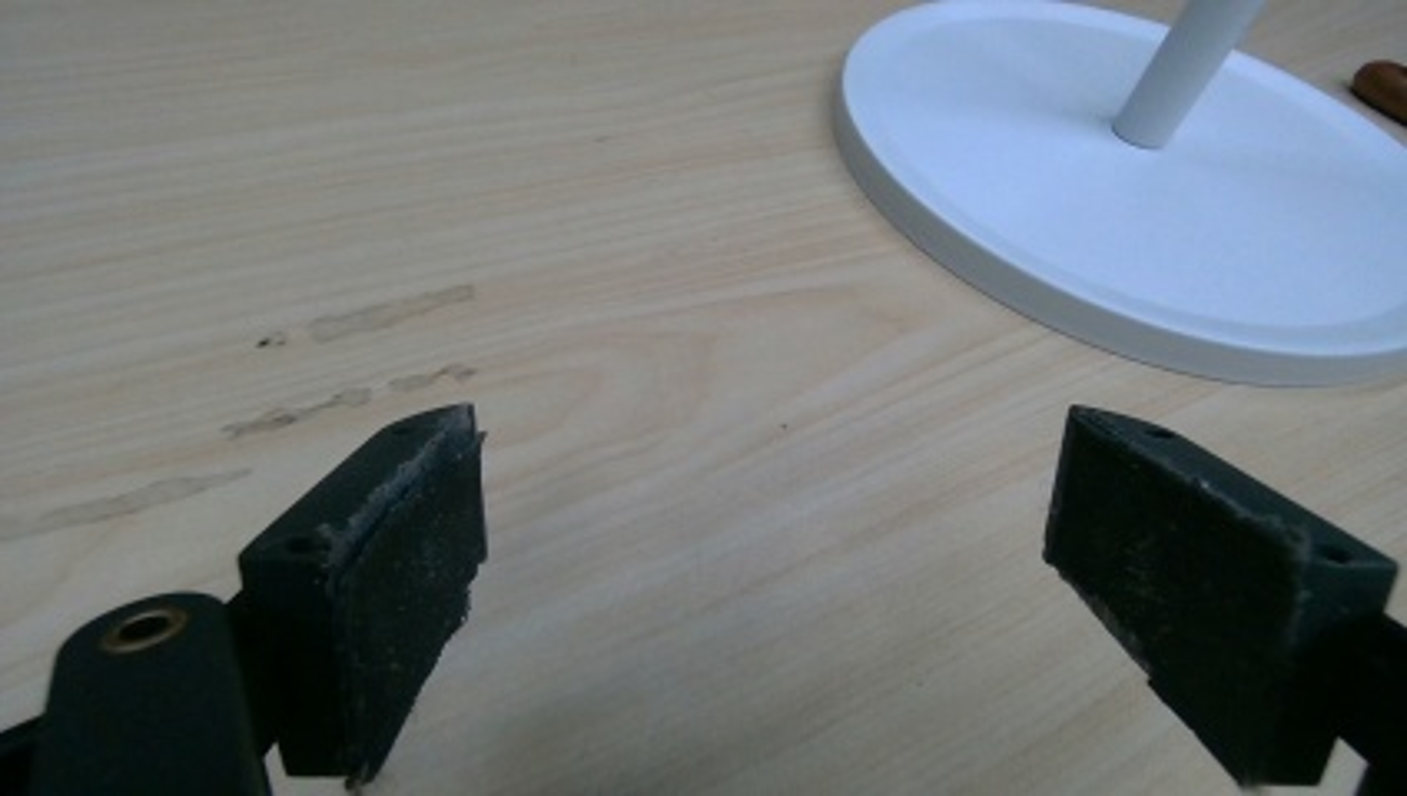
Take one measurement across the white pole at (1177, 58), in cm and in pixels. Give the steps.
Real span ≈ 1.9 cm
Opposite edges: (1160, 46), (1208, 81)
Span in the image = √((1208 - 1160)² + (81 - 46)²) = 59 px
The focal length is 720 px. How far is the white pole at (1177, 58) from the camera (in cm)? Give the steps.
Depth = focal length × real span / span in the image = 720 × 1.9 / 59 = 23.2 cm
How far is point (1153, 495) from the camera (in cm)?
8.1
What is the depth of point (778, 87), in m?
0.274
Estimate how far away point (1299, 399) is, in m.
0.195
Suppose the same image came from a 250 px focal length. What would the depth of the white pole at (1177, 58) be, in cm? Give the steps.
Depth = focal length × real span / span in the image = 250 × 1.9 / 59 = 8.1 cm
